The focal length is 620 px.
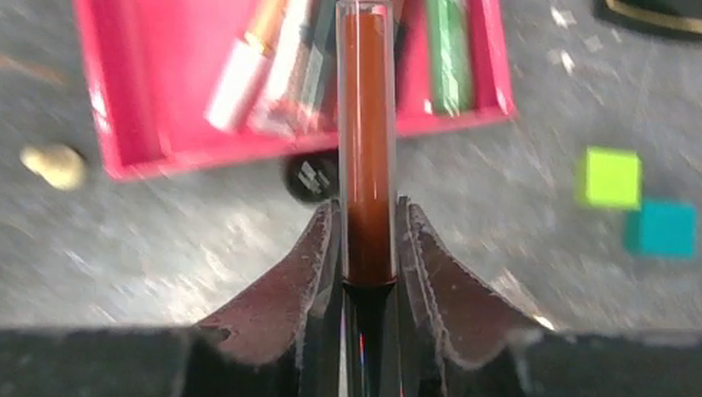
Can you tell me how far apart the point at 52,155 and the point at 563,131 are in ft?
0.879

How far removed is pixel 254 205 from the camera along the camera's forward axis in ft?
1.081

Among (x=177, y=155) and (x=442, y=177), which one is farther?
(x=442, y=177)

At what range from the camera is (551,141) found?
0.318 metres

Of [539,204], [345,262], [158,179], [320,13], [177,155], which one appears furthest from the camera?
[158,179]

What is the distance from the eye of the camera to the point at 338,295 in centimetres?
10.4

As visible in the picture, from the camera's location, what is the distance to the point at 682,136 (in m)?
0.311

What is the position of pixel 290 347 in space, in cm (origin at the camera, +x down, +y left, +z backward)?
(1.6, 0.6, -6.8)

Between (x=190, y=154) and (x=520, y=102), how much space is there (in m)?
0.170

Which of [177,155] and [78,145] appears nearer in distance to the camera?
[177,155]

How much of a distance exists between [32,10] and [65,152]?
90 mm

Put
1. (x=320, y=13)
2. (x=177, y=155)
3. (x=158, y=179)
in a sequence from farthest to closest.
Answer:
(x=158, y=179) > (x=177, y=155) > (x=320, y=13)

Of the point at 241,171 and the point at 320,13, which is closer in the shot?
the point at 320,13

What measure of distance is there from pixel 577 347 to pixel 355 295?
0.096 m

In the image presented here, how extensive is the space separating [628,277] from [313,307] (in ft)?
0.870

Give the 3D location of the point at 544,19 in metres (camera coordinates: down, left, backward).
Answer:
(-0.097, -0.105, -0.324)

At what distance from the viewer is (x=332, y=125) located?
10.81 inches

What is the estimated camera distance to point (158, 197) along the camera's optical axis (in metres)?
0.335

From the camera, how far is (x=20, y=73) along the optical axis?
0.349 metres

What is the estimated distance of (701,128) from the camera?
0.311m

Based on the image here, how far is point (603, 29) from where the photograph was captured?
0.320m

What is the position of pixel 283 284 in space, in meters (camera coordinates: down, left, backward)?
(0.013, 0.010, -0.096)

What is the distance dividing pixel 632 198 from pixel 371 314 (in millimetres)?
206
